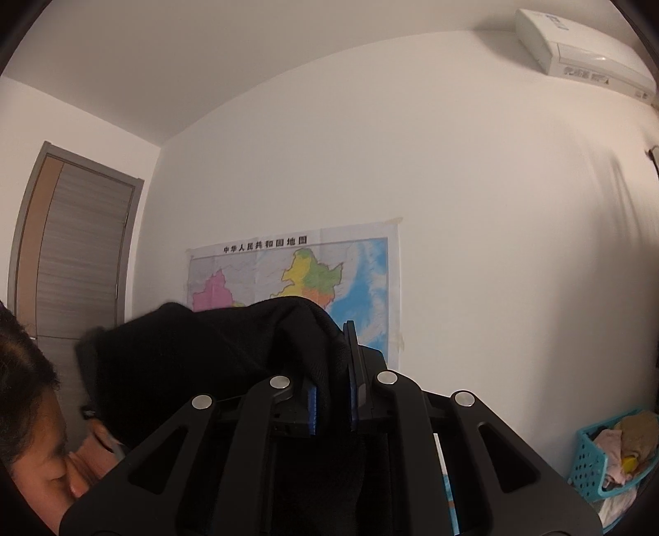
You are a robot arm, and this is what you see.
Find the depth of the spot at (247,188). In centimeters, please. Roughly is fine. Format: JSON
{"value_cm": 91}
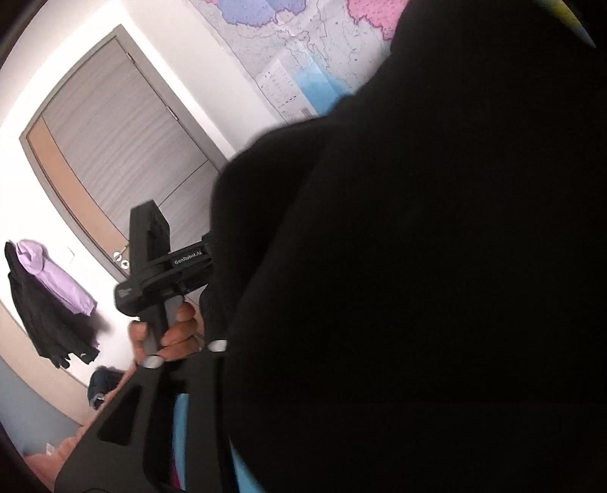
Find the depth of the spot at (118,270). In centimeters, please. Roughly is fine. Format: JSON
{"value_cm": 104}
